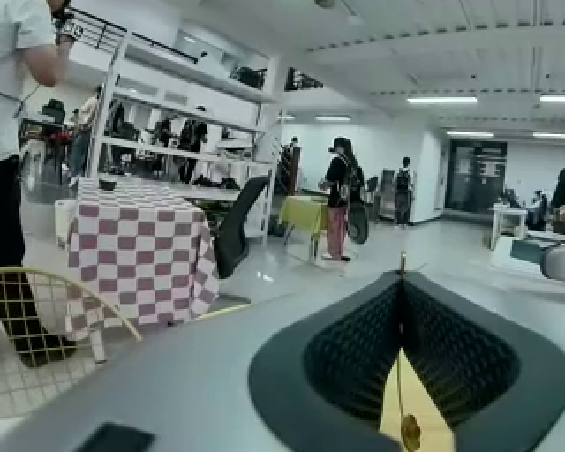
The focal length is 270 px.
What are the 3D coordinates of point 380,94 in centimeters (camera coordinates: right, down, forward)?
(186.9, -266.6, 473.5)

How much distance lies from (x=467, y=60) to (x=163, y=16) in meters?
8.395

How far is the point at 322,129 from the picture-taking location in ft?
19.216

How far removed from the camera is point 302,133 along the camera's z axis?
6.210 metres

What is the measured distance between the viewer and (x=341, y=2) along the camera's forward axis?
6.401ft

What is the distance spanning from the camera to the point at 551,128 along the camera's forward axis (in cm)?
319.5

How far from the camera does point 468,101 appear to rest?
3.171 meters

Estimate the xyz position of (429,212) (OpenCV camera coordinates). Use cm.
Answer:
(310.6, -16.1, 520.8)

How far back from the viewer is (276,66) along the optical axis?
3.635m

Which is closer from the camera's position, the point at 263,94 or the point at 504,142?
the point at 263,94

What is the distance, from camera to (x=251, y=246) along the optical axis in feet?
12.184

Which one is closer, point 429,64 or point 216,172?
point 429,64

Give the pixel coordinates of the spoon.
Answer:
(410,431)

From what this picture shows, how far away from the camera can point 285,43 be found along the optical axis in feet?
11.685

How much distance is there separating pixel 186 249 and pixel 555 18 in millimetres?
3677

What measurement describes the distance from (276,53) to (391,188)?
11.279 feet

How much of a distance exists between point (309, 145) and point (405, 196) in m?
2.538

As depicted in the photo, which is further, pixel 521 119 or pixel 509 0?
pixel 521 119
